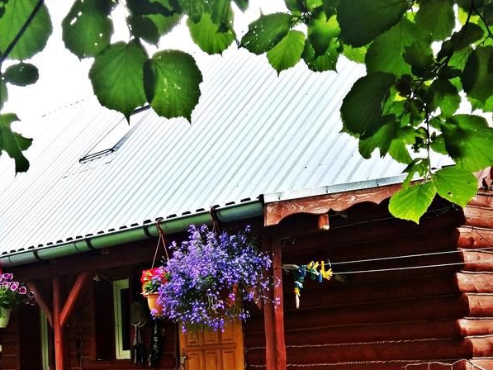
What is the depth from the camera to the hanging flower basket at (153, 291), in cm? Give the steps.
Opposite edges: (159, 266), (153, 316)
Physical size across the view ≈ 38.4 cm
Size in pixels = sqrt((159 - 153)^2 + (316 - 266)^2) = 50 px
Focal length ≈ 860 px
Distance = focal length * physical size / size in pixels = 860 * 38.4 / 50 = 660.5 cm
